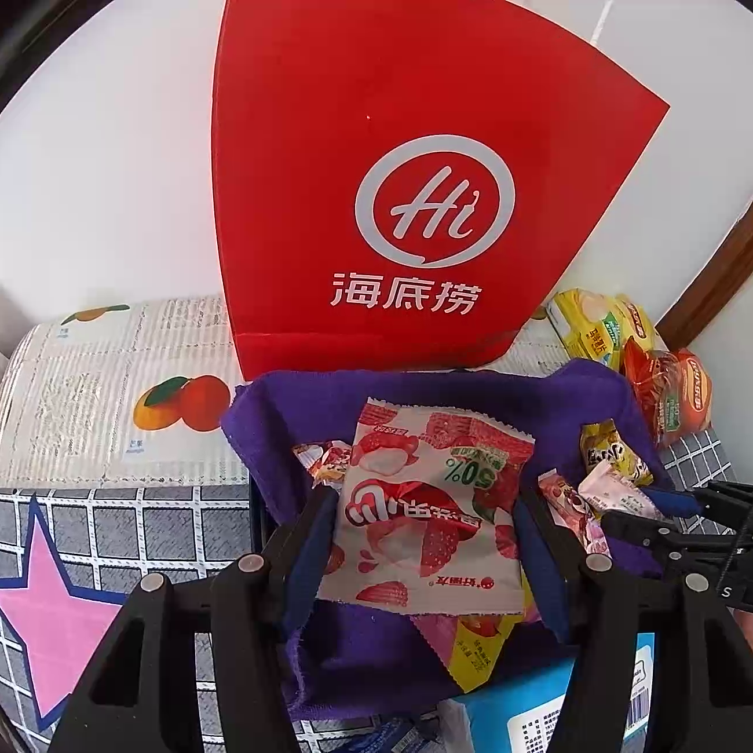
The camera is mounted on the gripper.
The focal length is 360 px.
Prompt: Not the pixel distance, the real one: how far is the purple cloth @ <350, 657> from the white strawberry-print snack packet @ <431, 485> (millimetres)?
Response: Roughly 144 millimetres.

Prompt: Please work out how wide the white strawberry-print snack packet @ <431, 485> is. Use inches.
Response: About 2.2 inches.

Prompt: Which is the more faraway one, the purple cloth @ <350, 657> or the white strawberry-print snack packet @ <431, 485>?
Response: The farther one is the purple cloth.

